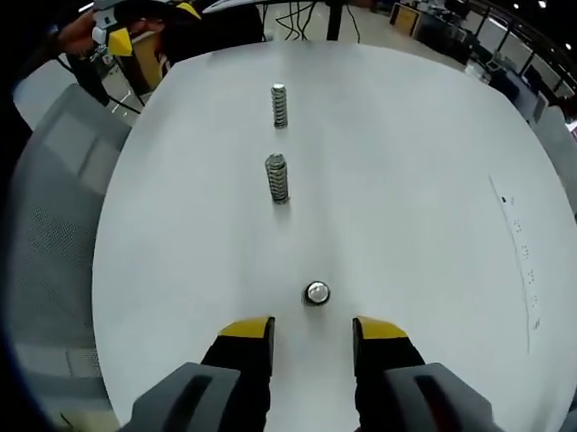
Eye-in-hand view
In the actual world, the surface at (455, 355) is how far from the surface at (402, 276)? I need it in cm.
About 11.0cm, straight-line.
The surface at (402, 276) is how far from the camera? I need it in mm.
165mm, roughly.
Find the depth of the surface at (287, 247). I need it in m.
0.180m or so.
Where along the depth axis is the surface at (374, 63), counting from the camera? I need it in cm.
I'd say 34.0cm.
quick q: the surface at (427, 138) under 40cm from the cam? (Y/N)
Y
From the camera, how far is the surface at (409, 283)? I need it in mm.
Looks like 162mm.
